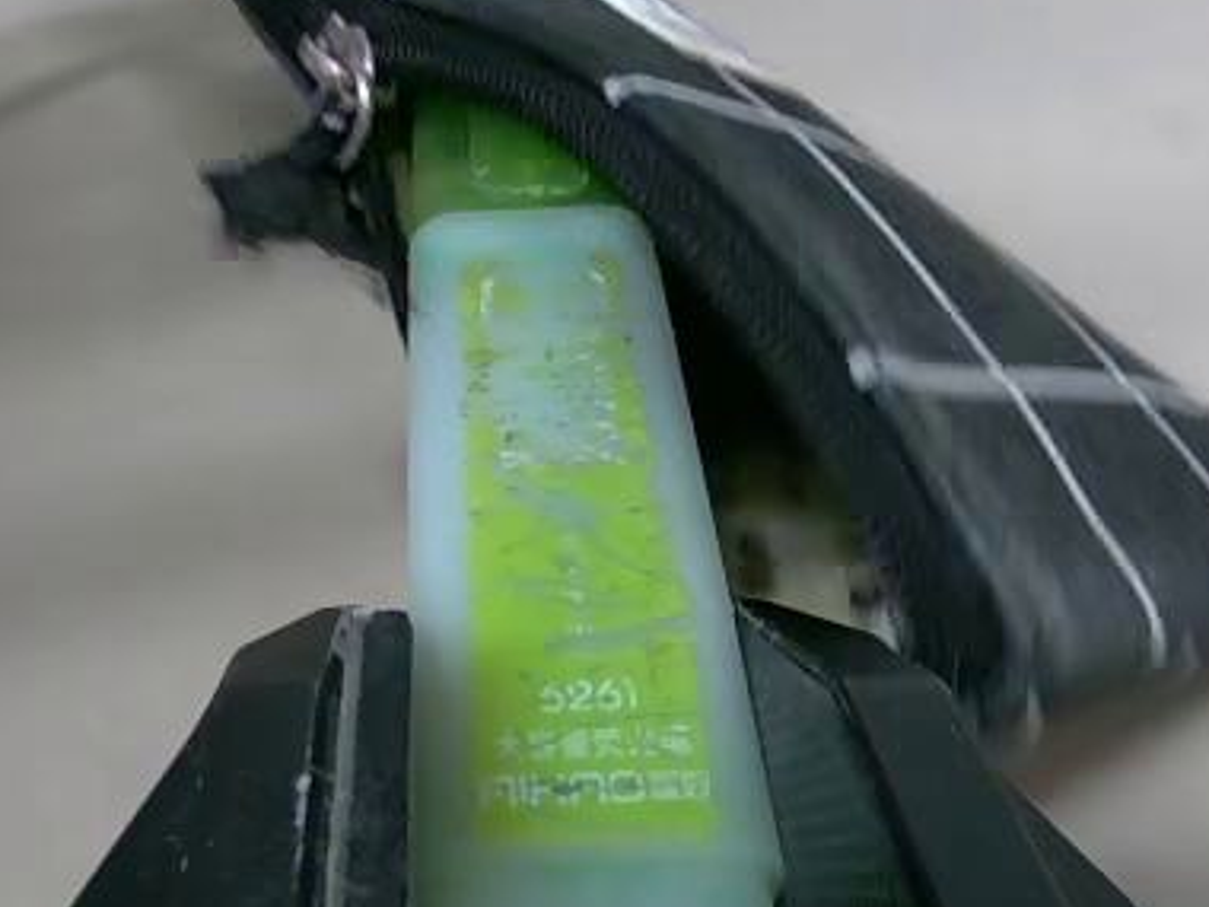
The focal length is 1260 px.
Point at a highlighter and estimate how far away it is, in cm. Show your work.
Pixel: (567, 587)
Edges: (412, 563), (721, 553)
Size in pixels = √((721 - 412)² + (563 - 553)²) = 309 px
True size ≈ 2.3 cm
Distance from the camera = focal length × true size / size in pixels = 1260 × 2.3 / 309 = 9.4 cm
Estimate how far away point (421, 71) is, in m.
0.134
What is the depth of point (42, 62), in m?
0.307
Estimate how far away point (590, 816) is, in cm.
7.9
